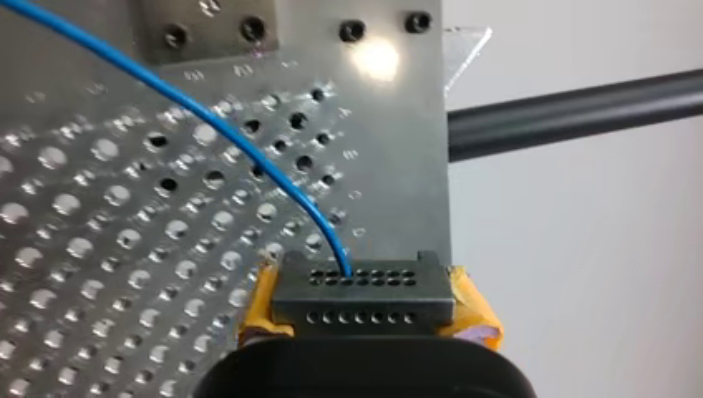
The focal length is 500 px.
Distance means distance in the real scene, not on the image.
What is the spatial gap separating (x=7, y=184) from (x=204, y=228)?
7.8cm

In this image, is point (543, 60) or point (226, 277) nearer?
point (226, 277)

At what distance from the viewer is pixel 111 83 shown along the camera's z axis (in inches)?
7.84

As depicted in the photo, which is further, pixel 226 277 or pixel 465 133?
pixel 465 133

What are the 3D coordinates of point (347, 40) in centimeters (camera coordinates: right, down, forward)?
(-0.3, -7.5, 21.8)

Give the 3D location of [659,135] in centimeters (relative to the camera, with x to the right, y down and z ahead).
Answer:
(19.8, -5.1, 32.5)

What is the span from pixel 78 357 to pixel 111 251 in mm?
54

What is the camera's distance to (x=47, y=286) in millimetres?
215

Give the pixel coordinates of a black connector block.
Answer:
[362, 294]

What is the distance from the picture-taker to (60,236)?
211 mm

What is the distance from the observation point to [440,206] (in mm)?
254

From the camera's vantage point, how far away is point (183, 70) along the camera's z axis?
20.4cm

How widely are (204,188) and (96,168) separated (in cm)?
4.3

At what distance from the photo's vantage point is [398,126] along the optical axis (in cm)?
23.5

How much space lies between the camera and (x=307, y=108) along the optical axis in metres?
0.222

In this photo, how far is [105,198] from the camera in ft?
0.693

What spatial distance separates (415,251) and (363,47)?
0.104 m

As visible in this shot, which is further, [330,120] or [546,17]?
[546,17]
